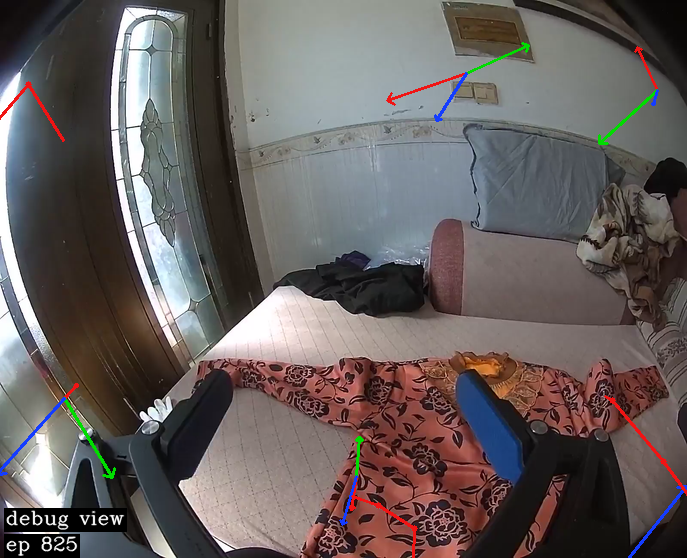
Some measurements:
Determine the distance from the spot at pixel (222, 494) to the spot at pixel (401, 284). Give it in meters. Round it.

The distance is about 0.66 m.

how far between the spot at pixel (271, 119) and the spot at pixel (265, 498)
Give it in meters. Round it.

About 1.31 m.

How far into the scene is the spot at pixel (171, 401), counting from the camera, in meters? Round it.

0.48 m.

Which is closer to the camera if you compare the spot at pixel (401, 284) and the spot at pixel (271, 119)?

Closer: the spot at pixel (401, 284)

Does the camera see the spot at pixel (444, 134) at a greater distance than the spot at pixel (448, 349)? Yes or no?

Yes

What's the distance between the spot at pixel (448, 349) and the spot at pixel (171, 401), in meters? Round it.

0.67 m or so.

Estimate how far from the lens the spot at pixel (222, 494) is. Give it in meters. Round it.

It's roughly 0.30 m from the lens.

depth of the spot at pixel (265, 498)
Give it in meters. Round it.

About 0.30 m.

